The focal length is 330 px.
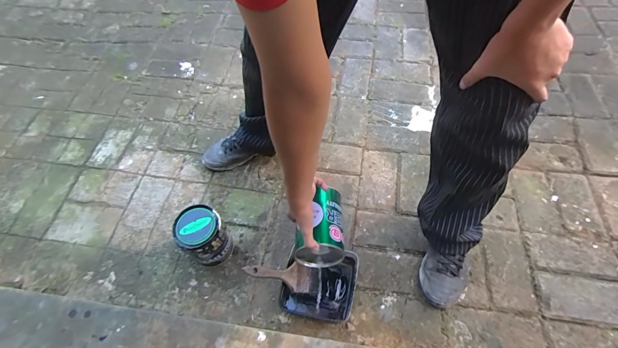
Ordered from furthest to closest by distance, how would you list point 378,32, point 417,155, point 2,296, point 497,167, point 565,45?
point 378,32
point 417,155
point 2,296
point 497,167
point 565,45

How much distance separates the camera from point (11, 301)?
0.648 meters

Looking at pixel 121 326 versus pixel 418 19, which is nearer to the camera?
pixel 121 326

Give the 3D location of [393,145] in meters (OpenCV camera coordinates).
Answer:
(0.264, -0.089, 1.028)

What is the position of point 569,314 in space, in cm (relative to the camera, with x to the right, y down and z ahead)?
(56.9, 30.8, 72.0)

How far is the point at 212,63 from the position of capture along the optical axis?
1262 mm

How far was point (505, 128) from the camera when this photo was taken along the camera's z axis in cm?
48.4

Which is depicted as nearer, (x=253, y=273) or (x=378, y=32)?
(x=253, y=273)

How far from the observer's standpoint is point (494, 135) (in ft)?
1.632

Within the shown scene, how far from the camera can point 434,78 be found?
119.1cm

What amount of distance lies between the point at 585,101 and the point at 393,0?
32.83 inches

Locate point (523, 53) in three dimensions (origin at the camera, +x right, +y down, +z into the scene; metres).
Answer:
(0.256, -0.144, 0.393)

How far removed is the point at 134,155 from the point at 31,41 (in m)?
0.874

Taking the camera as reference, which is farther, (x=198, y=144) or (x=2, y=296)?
(x=198, y=144)

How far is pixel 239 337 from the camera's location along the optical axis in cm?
59.0

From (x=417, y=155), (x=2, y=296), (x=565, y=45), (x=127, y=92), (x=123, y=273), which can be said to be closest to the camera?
(x=565, y=45)

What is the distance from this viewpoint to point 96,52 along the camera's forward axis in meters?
1.363

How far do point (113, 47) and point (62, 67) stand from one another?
206mm

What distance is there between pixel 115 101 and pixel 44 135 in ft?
0.797

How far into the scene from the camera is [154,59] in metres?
1.303

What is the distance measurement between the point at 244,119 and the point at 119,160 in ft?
1.434

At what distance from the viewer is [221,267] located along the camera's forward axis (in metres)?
0.823

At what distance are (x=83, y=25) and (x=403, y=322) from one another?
1.769 m
